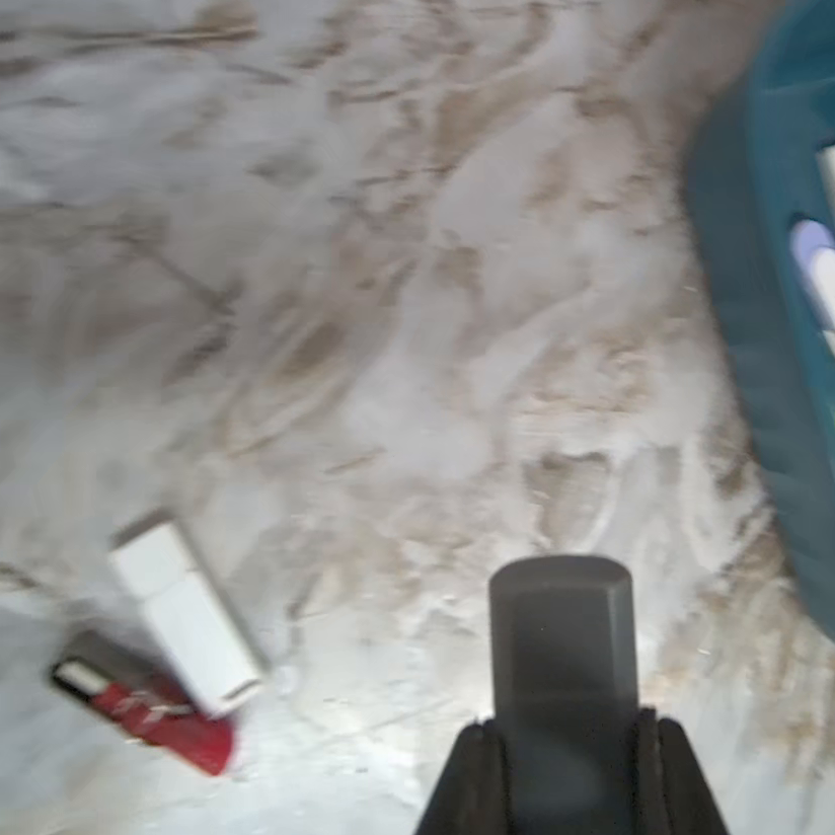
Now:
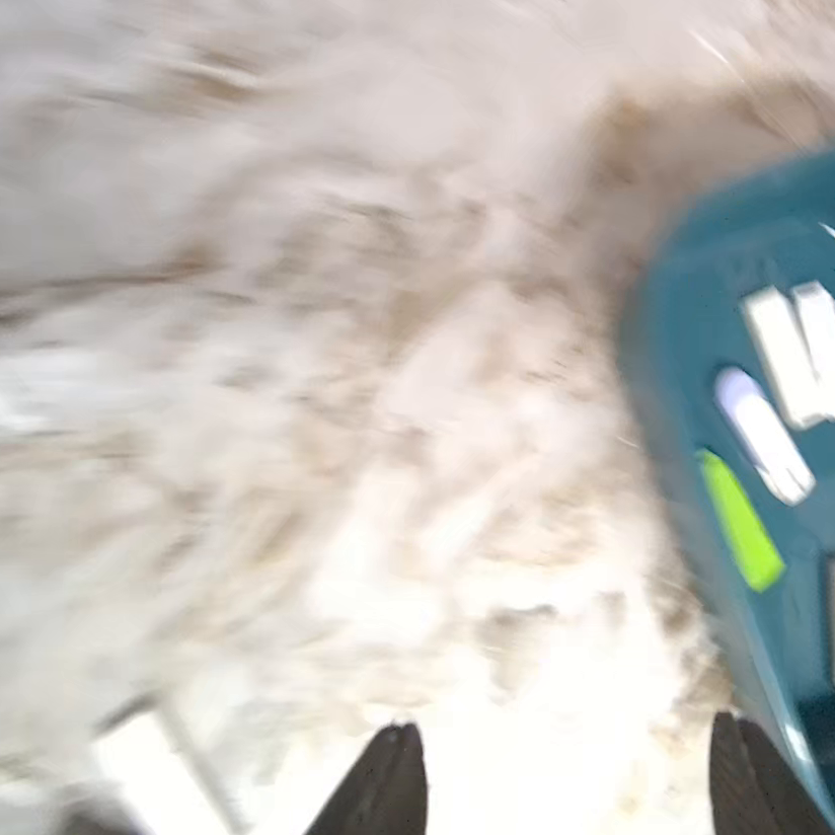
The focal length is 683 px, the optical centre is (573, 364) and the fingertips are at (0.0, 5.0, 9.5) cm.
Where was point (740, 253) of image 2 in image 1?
[825, 91]
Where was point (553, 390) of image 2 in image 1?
[613, 221]
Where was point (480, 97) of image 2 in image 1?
out of view
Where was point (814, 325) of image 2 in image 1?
out of view
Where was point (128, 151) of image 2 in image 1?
out of view
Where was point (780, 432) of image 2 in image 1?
out of view
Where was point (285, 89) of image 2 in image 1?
out of view
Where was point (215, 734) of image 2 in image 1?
[239, 558]
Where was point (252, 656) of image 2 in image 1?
[281, 477]
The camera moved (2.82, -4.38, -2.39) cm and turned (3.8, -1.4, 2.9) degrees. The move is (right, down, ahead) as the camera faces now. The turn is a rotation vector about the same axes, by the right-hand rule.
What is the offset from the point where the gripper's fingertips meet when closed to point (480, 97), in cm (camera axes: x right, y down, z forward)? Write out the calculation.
In image 1: out of view, so can't triangulate
Depth ≈ 28.5 cm
Right of the camera ≈ -3.9 cm
Down from the camera ≈ -10.4 cm
From the fingertips = (right, down, depth) − fingertips = (-3.9, -10.4, 28.5) − (0.0, 5.0, 9.5) = (-3.9, -15.4, 19.0) cm
Would closing now pinch that exact spot? no
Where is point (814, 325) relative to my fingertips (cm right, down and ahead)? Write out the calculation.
In image 1: out of view, so can't triangulate
Depth ≈ 31.3 cm
Right of the camera = (x − centre x) × depth / focal length = (814 − 573) × 31.3 / 683 = 11.0 cm
Down from the camera = (y − centre y) × depth / focal length = (325 − 364) × 31.3 / 683 = -1.8 cm
From the fingertips = (right, down, depth) − fingertips = (11.0, -1.8, 31.3) − (0.0, 5.0, 9.5) = (11.0, -6.8, 21.8) cm
Would closing now pinch that exact spot? no
